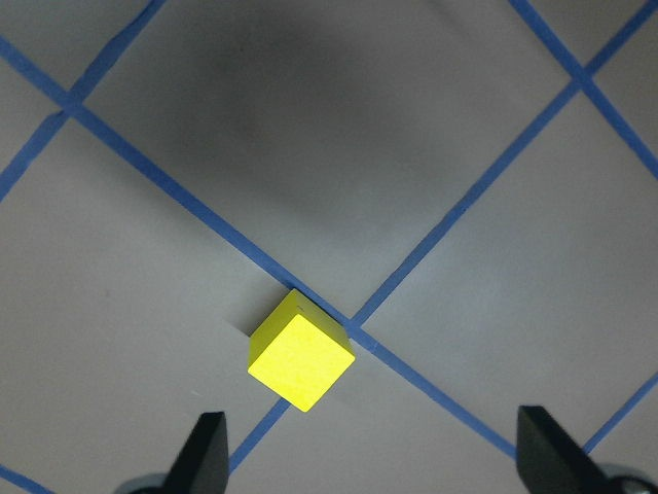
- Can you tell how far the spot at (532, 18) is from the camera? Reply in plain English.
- Its depth is about 31.6 cm.
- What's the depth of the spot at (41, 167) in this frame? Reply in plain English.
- Approximately 29.8 cm.
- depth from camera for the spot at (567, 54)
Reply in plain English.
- That's 32.5 cm.
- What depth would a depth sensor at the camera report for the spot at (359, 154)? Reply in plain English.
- Approximately 32.3 cm.
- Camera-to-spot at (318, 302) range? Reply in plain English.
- 34.3 cm or so.
